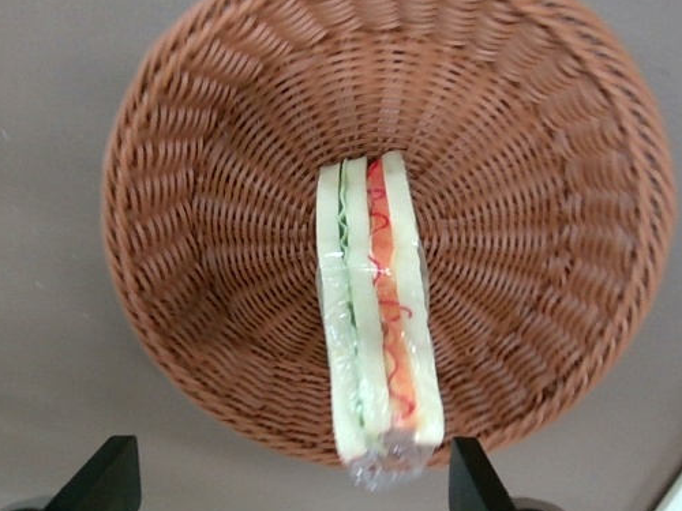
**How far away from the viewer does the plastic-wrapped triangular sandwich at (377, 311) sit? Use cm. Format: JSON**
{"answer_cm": 25}

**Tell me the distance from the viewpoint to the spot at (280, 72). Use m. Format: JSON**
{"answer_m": 0.29}

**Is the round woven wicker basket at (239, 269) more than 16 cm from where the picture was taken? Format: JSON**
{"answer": true}

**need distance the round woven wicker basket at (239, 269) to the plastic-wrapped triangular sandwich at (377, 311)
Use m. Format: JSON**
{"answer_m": 0.12}

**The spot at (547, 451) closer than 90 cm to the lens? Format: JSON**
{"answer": true}

